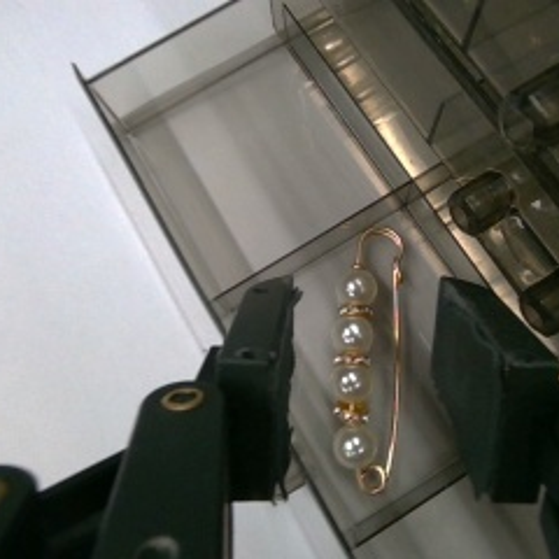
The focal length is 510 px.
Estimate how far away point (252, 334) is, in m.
0.079
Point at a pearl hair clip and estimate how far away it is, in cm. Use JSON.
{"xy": [352, 446], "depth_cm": 13.7}
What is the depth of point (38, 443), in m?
0.147
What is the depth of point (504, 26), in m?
0.083
